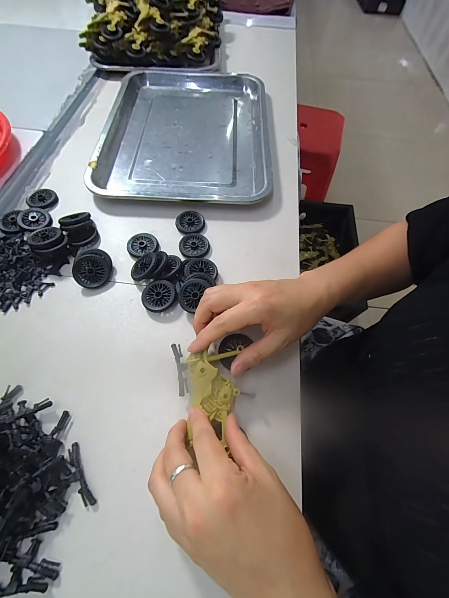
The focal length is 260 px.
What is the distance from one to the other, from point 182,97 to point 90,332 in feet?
1.639

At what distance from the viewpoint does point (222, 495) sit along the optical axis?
0.143 meters

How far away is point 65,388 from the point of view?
0.810 feet

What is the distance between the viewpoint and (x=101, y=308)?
29.1cm

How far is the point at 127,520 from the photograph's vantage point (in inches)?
7.98

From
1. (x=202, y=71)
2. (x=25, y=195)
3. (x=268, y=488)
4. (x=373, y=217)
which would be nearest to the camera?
(x=268, y=488)

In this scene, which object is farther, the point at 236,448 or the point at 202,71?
the point at 202,71

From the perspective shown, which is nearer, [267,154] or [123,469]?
[123,469]

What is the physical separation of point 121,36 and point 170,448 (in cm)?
70.3

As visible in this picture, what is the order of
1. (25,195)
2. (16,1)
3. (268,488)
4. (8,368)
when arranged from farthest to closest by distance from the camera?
(16,1), (25,195), (8,368), (268,488)

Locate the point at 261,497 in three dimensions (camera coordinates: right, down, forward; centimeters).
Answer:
(2.1, 11.6, 15.0)

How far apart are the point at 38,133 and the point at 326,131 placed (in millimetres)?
1039

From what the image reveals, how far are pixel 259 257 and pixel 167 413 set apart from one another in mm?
207

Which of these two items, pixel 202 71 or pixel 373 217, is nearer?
pixel 202 71

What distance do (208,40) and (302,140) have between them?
0.613 meters

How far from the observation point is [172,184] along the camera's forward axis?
1.272ft

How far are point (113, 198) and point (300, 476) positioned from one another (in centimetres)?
37.9

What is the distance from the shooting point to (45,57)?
0.566 metres

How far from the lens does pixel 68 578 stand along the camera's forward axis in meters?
0.186

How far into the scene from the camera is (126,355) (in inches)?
10.42

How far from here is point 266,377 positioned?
256mm

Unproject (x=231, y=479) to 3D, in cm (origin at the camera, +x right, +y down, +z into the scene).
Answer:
(0.4, 10.6, 15.1)

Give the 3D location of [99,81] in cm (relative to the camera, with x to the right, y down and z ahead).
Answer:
(-25.9, -45.2, 53.6)
